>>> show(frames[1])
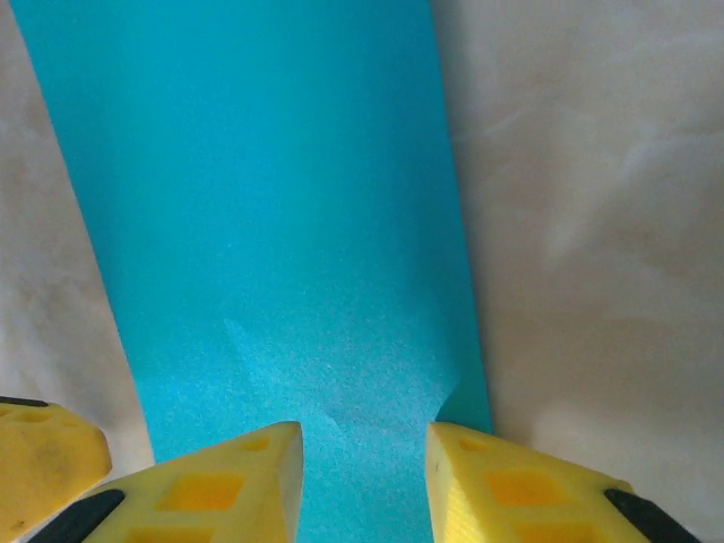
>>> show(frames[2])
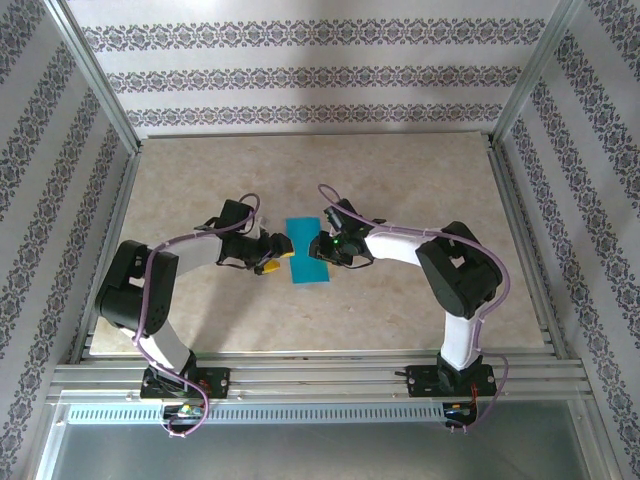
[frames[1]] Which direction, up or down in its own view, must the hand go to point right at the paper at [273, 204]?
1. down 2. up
2. up
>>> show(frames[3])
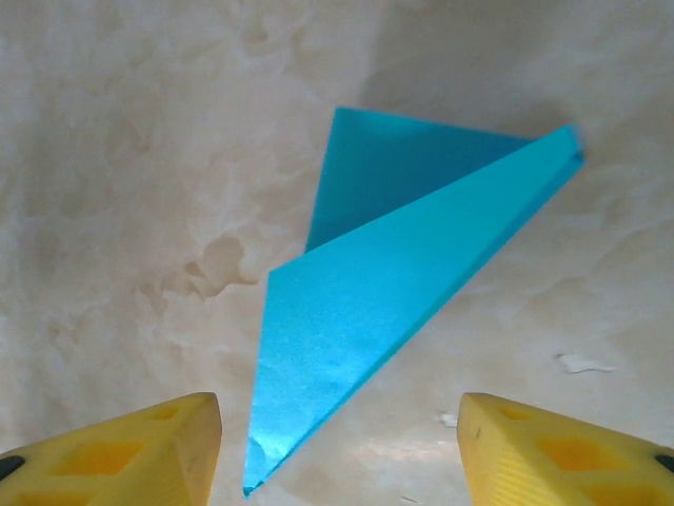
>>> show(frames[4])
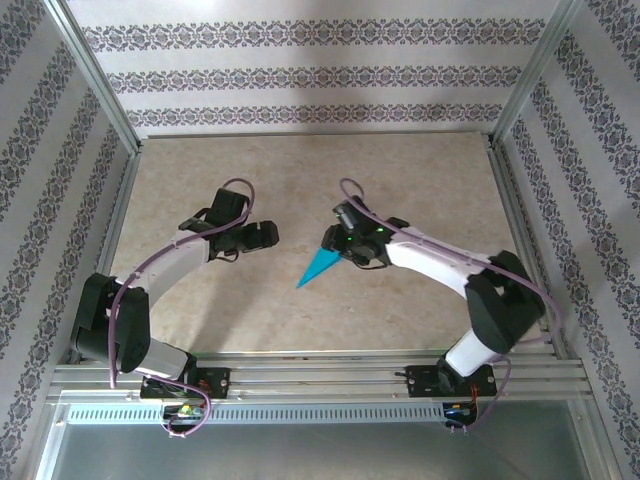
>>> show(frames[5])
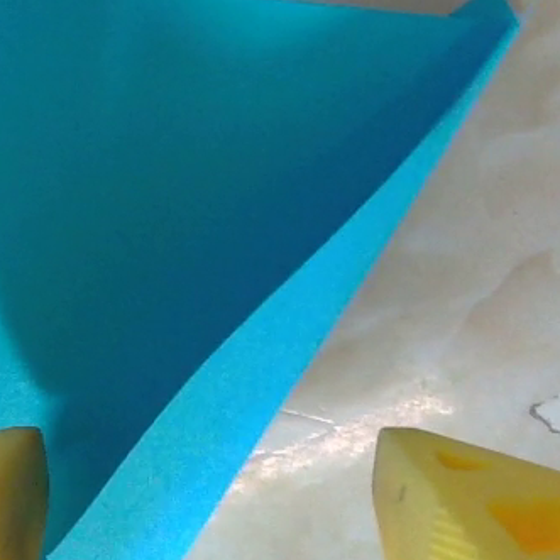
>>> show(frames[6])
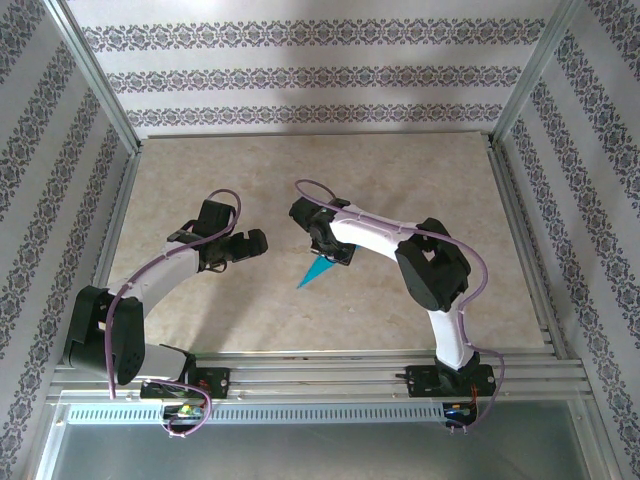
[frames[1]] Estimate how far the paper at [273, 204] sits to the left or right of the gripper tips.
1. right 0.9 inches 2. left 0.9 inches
2. left 0.9 inches
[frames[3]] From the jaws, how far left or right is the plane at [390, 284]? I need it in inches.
Right 0.7 inches
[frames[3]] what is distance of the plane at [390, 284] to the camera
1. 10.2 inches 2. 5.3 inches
2. 5.3 inches
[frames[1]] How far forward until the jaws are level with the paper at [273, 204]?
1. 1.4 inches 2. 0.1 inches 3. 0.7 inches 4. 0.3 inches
1. 1.4 inches
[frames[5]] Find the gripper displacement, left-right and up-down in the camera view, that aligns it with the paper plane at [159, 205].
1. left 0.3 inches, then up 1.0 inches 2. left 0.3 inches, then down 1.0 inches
1. left 0.3 inches, then up 1.0 inches
